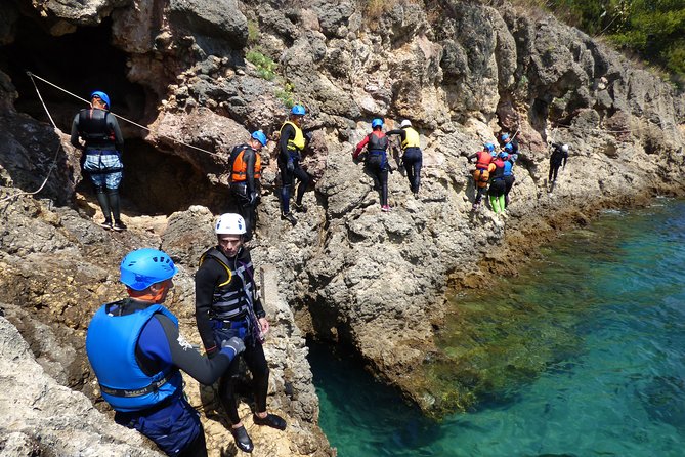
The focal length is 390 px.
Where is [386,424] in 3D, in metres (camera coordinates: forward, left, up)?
(6.57, -0.74, -3.30)

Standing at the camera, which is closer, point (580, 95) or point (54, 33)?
point (54, 33)

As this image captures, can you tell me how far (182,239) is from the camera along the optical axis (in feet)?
23.1

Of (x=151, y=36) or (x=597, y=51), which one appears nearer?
(x=151, y=36)

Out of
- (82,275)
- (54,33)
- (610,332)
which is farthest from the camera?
(610,332)

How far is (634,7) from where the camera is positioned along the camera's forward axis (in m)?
22.5

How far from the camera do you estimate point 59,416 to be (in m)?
2.29

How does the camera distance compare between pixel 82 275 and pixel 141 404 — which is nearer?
pixel 141 404

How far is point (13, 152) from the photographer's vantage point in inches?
221

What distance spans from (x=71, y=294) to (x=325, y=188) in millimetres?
5493

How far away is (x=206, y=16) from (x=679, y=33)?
96.1 feet

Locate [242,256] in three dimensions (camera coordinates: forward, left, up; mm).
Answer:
(3902, 1002, -281)

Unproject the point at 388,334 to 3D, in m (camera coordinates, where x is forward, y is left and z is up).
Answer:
(7.93, -0.93, -2.15)

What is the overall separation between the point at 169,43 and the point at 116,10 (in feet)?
3.07

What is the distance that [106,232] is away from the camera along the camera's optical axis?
6.07 meters

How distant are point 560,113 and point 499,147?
6.10m

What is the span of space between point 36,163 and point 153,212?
266cm

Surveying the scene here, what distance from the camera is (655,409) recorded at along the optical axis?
6.75m

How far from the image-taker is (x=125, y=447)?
2311 millimetres

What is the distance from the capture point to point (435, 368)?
7457 mm

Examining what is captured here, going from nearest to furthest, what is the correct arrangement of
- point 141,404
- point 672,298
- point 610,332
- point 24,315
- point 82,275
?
point 141,404 < point 24,315 < point 82,275 < point 610,332 < point 672,298

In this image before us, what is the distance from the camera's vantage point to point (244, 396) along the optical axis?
14.9 feet

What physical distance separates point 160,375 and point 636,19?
30.0 metres
